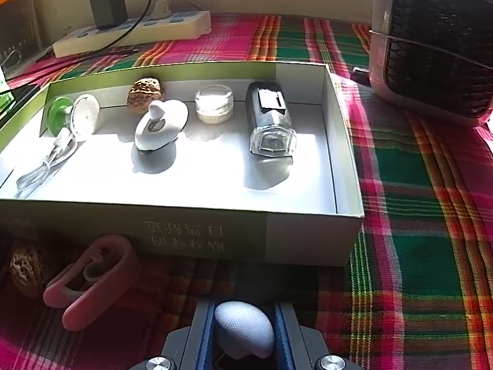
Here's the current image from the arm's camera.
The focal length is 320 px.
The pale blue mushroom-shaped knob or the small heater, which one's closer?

pale blue mushroom-shaped knob

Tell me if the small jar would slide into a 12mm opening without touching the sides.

no

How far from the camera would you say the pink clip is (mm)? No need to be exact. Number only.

125

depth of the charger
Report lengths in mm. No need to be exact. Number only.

353

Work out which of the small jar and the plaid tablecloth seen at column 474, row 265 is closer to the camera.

plaid tablecloth

